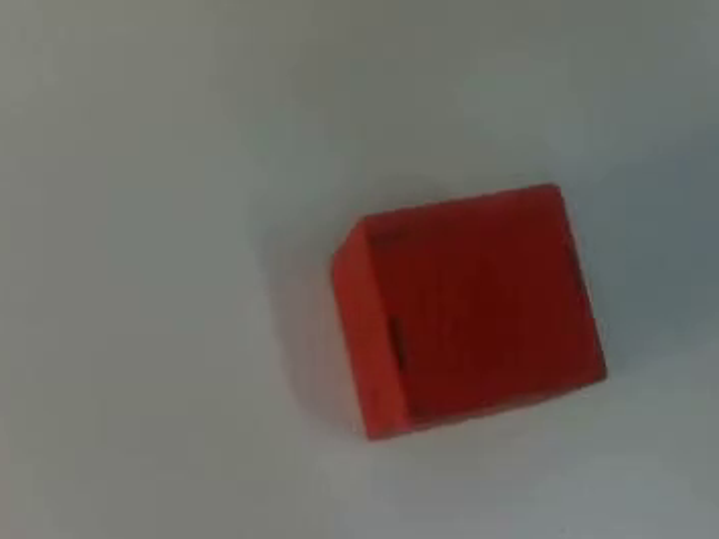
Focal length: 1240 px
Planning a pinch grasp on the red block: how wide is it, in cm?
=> 6.0
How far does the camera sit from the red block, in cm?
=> 28.0
